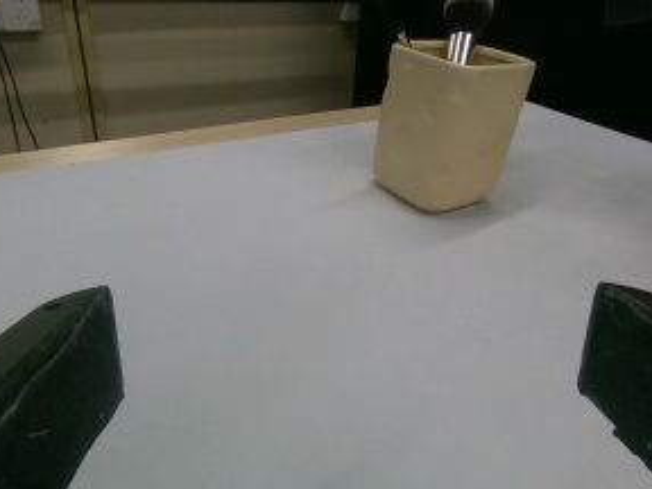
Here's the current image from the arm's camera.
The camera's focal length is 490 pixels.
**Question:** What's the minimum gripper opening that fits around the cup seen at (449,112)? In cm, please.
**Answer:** 10.0

